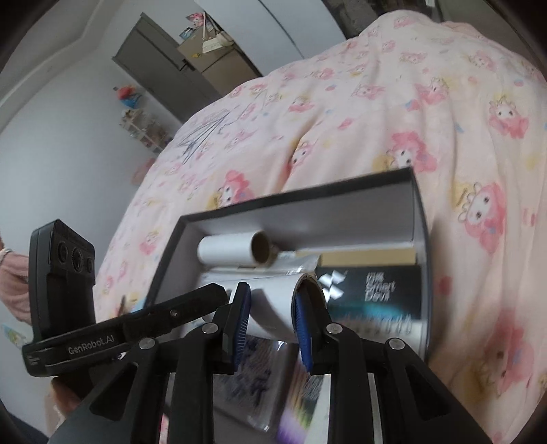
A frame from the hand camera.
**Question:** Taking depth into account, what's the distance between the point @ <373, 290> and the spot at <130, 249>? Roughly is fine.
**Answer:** 70cm

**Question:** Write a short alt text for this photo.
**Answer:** A robot gripper holds a white roll over an open box on a bed with a pink patterned sheet.

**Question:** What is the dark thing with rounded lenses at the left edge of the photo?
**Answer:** It is a black camera or sensor module attached to the gripper.

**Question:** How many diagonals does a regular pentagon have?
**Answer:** Five diagonals

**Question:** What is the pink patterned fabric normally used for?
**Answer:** It is normally used to cover a bed.

